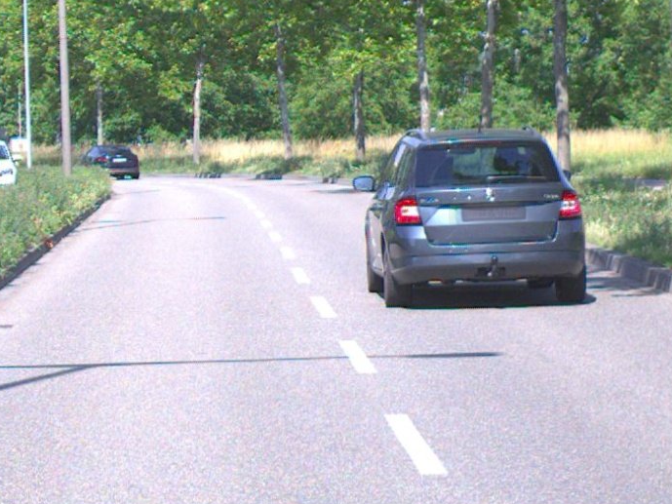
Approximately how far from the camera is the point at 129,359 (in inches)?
827

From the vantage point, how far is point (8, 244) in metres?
31.7

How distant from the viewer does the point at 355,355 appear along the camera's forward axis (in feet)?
68.9

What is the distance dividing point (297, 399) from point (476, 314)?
6903mm

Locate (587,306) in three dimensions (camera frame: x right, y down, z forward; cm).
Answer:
(193, 41, 2584)

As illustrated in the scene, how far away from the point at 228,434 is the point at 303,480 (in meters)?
2.08

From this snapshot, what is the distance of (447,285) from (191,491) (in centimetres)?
1335

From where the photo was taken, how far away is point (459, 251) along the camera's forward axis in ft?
86.1

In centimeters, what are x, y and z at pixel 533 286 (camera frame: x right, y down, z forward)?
(165, 28, 2821)

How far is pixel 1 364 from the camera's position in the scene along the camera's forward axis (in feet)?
68.9

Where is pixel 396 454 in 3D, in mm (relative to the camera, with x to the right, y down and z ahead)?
(269, 901, 14994)

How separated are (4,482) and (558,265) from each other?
12678 mm

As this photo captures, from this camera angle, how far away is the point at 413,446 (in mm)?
15297

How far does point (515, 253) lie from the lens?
25993 mm

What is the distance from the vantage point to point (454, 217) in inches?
1032

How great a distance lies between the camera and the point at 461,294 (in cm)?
2743
